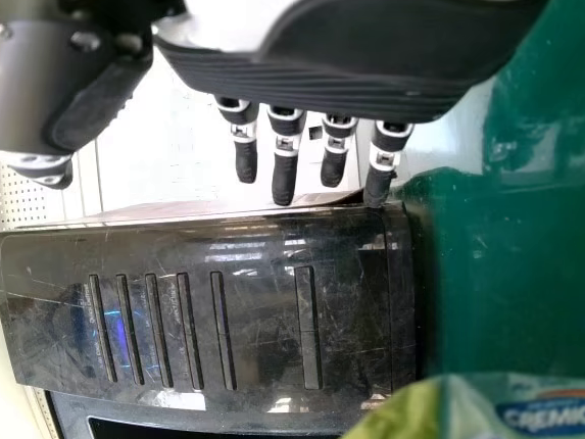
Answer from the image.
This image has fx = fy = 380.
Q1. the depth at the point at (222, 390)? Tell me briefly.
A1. Roughly 7.5 in from the viewpoint.

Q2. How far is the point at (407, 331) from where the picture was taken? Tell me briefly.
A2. Roughly 7.0 in from the viewpoint.

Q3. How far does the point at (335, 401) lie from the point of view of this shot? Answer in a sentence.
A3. I'd say 7.2 in.

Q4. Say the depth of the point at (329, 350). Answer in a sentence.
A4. It's roughly 7.2 in from the lens.

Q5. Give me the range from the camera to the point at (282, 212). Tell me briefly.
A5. Approximately 7.4 in.

